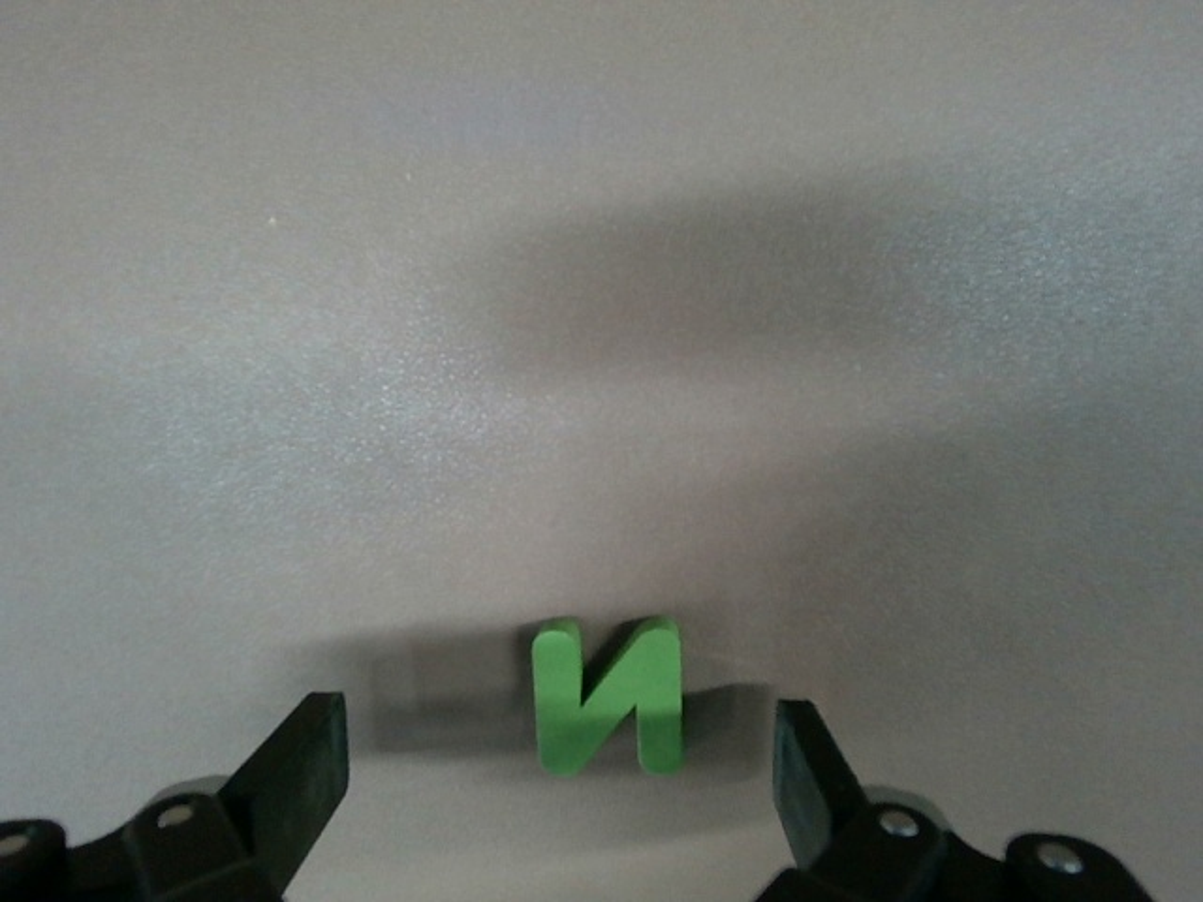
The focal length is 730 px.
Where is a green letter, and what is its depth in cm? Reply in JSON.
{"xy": [641, 681], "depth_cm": 14.6}
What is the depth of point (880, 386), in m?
0.142
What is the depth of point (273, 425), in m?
0.147
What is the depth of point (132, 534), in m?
0.152
